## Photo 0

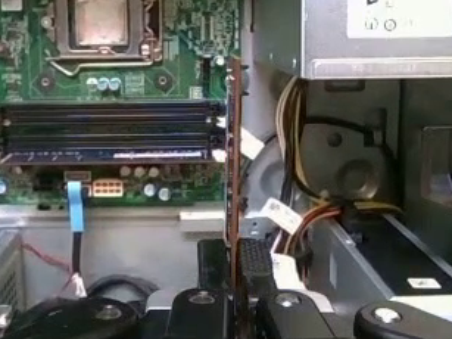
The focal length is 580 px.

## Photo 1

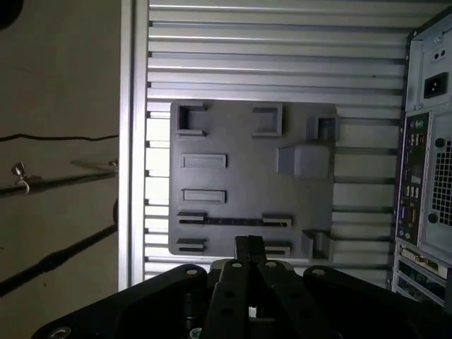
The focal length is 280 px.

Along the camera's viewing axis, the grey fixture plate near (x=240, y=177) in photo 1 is 36.8cm out.
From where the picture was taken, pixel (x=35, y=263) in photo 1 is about 118.6cm away.
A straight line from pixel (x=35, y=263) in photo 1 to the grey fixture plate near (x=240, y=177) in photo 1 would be 123.5cm long.
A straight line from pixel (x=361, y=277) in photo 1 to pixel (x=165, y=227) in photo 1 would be 27.7cm long.
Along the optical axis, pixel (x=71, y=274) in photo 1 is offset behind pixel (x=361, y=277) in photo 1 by 80.6cm.
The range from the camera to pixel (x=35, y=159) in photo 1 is 117.3cm.
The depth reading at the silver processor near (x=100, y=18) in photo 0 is 35.1cm.
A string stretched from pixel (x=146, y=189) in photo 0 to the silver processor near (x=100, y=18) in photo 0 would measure 11.2cm.
